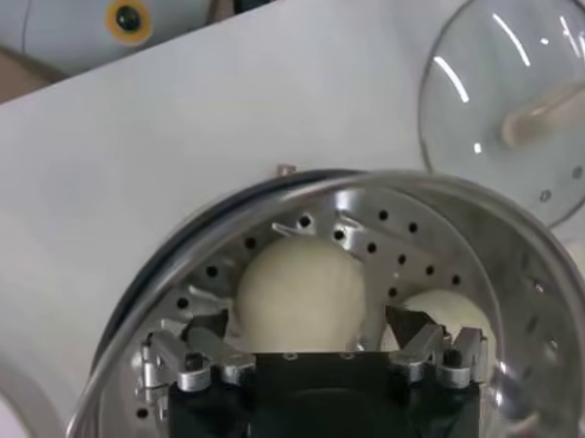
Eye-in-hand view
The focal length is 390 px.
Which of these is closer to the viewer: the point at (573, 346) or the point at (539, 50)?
It's the point at (573, 346).

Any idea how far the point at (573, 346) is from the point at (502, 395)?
They're about 8.0 cm apart.

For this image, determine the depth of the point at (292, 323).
It's roughly 22.5 cm from the lens.

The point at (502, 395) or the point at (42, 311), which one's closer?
It looks like the point at (502, 395) is nearer.

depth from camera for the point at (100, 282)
Close to 34.8 cm.

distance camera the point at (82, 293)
Looks like 34.5 cm.

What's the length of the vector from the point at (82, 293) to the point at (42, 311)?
That's roughly 3.6 cm.

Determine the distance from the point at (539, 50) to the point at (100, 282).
Around 53.7 cm, point to point.

